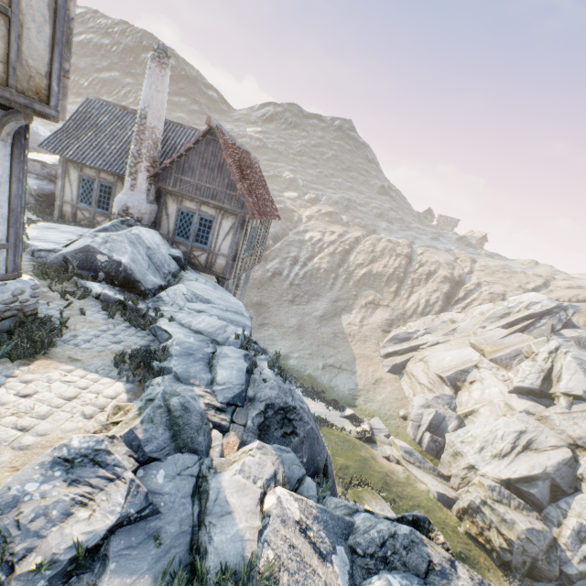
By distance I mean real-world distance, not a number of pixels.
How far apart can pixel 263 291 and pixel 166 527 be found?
110 feet

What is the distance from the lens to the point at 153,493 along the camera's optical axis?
326 centimetres

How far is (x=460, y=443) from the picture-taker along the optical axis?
18734 mm

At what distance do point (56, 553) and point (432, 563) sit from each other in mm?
3903

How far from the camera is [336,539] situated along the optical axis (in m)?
3.66

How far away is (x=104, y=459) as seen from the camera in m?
3.22

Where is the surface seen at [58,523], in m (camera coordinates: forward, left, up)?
(2.76, 2.21, -2.17)

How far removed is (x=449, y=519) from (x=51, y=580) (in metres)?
18.7

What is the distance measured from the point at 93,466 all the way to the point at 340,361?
27.3 meters

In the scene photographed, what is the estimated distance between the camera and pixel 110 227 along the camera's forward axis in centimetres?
1001

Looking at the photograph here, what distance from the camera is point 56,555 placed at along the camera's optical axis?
2.55 meters

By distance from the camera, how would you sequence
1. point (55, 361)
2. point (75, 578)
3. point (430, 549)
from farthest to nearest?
point (55, 361) → point (430, 549) → point (75, 578)

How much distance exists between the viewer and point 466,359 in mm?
25953

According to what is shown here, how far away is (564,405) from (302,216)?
1826 inches

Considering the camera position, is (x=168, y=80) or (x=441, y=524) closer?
(x=168, y=80)

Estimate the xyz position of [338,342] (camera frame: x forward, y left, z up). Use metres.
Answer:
(31.80, -4.92, -5.42)

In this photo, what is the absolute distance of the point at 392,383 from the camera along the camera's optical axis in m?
27.3

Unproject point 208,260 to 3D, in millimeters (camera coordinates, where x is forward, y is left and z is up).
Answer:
(13133, 3796, 1457)

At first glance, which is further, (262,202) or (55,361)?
(262,202)

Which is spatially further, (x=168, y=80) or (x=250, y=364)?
(x=168, y=80)

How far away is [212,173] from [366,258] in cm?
3737

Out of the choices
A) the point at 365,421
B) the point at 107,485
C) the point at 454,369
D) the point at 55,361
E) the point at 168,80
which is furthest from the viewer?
the point at 454,369

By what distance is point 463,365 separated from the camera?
25.5 meters
